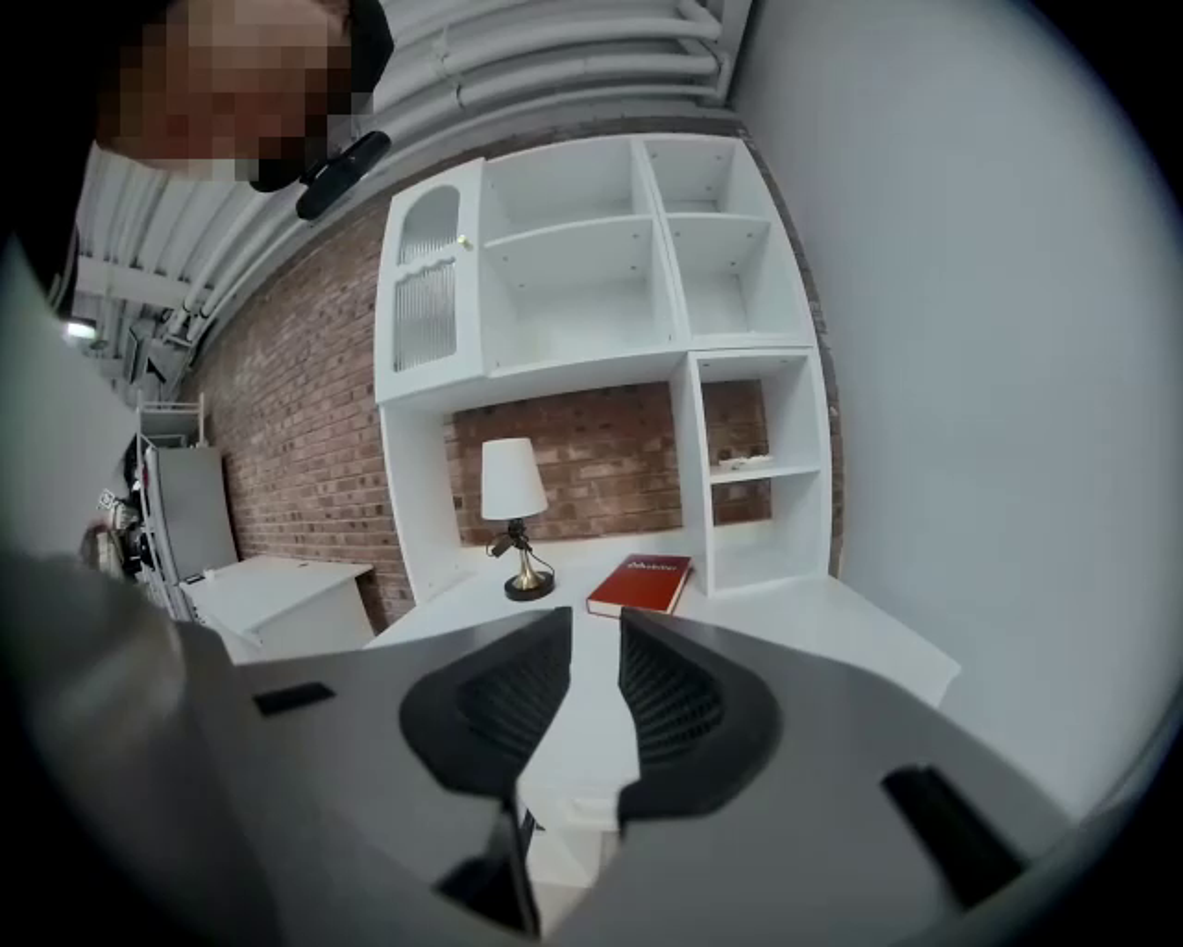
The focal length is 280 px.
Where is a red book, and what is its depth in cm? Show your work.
Location: (642, 587)
Endpoints: (597, 586), (682, 586)
Size in the image = 682 - 597 = 85 px
Real size: about 18.6 cm
Distance = focal length * real size / size in the image = 280 * 18.6 / 85 = 61.3 cm
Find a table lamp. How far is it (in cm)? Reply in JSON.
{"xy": [512, 498], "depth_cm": 59.6}
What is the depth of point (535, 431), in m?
0.860
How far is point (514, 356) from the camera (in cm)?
70.0
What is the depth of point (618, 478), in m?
0.849
